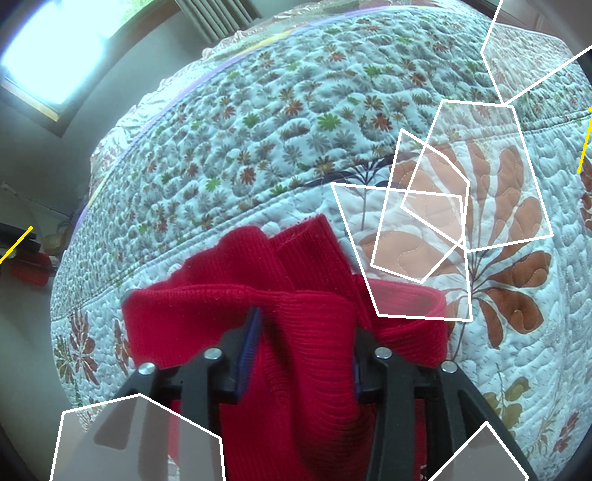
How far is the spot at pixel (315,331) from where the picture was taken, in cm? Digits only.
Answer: 10.2
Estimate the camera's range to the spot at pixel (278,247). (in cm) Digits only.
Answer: 13.7
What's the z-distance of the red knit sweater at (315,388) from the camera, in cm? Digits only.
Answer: 9.3
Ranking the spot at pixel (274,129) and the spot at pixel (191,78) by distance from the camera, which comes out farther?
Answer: spot at pixel (191,78)
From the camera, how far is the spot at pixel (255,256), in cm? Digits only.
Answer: 13.4
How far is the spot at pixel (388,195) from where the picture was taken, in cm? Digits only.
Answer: 12.5
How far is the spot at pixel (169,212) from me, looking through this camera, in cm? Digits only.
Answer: 18.4
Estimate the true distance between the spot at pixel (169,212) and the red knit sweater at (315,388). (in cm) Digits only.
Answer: 18.5
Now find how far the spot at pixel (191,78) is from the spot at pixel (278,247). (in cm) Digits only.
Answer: 101.7
